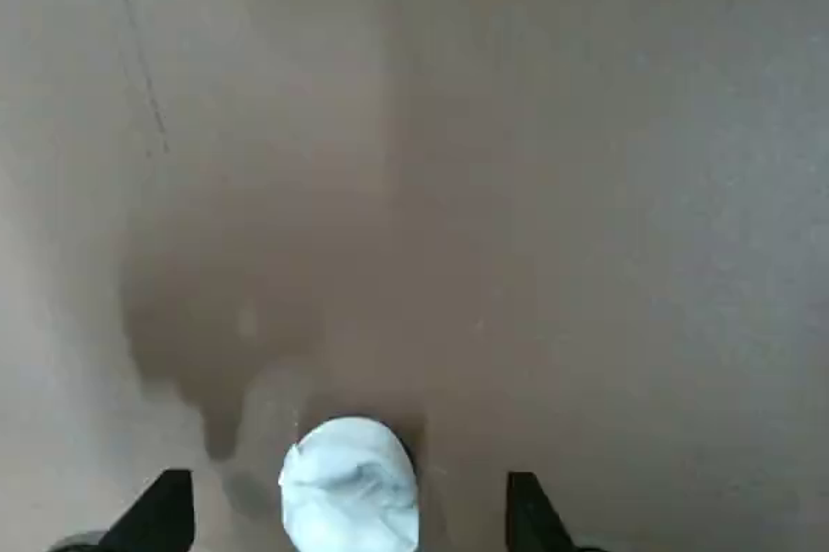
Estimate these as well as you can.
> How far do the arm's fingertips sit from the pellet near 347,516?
11 mm.
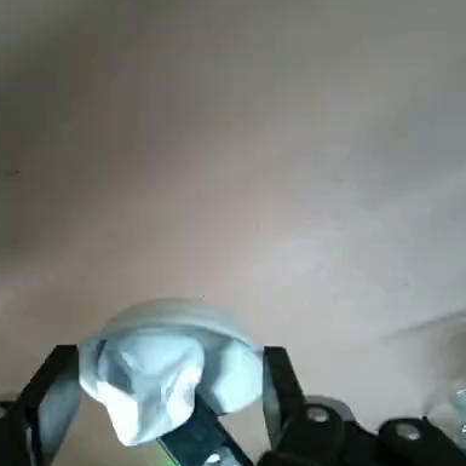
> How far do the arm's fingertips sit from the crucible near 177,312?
18 mm.
